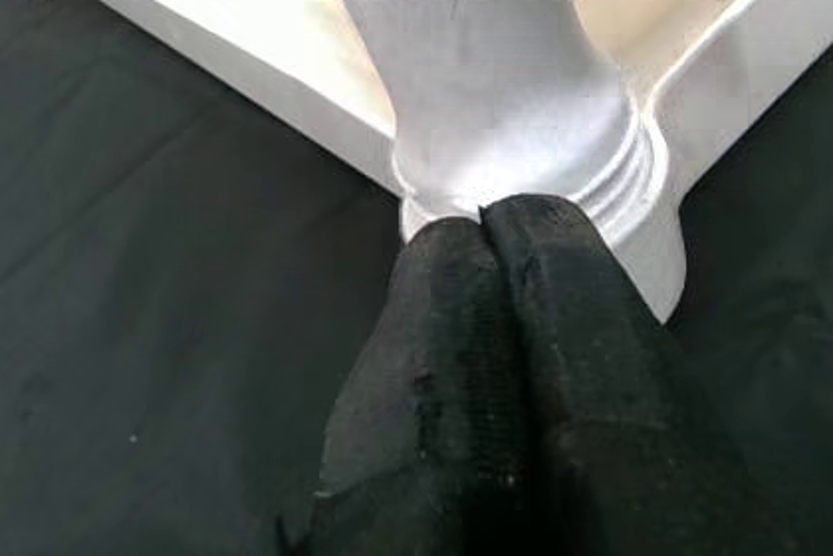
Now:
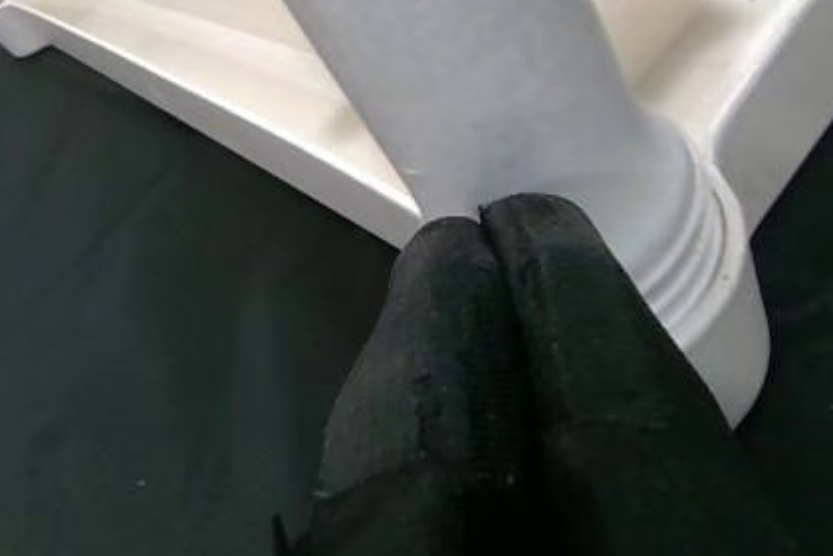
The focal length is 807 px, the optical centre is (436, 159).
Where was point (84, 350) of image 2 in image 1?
[76, 305]
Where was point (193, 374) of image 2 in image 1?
[186, 333]
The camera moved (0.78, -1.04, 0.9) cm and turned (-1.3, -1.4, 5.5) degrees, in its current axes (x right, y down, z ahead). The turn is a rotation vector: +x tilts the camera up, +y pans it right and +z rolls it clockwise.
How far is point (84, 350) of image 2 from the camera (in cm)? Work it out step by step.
In image 1: (76, 305)
Lens distortion: small
Without the rotation = (76, 305) rotated by (1.3, 1.4, -5.5) degrees = (115, 317)
Shift in y = 317 - 350 = -33 px
Pixels from centre = 317 - 159 = 158 px
Depth = (focal length · move down - pixels from centre · move ahead) / shift = (807 · (-1.04) - 158 · 0.9) / (-33) = (-839.28 - 142.2) / (-33) = -981.48 / (-33) = 29.7 cm
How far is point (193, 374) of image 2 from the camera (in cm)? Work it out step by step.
In image 1: (186, 333)
Lens distortion: small
Without the rotation = (186, 333) rotated by (1.3, 1.4, -5.5) degrees = (225, 335)
Shift in y = 335 - 374 = -39 px
Pixels from centre = 335 - 159 = 176 px
Depth = (focal length · move down - pixels from centre · move ahead) / shift = (807 · (-1.04) - 176 · 0.9) / (-39) = (-839.28 - 158.4) / (-39) = -997.68 / (-39) = 25.6 cm
